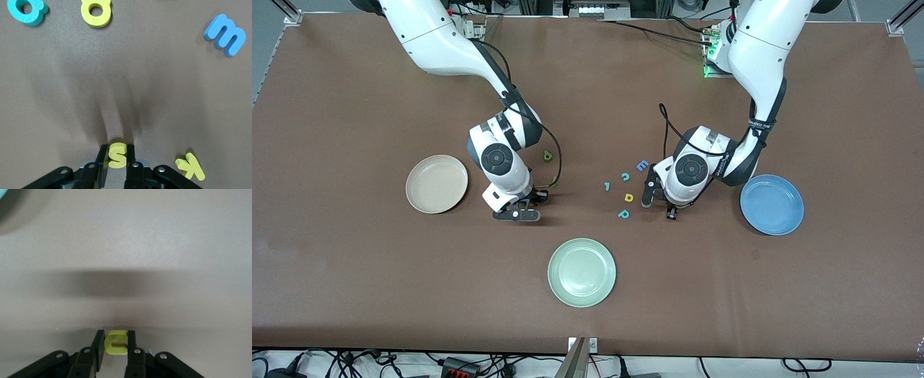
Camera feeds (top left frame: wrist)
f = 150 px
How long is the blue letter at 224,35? About 1.5 in
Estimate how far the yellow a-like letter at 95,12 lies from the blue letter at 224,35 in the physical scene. About 4.8 in
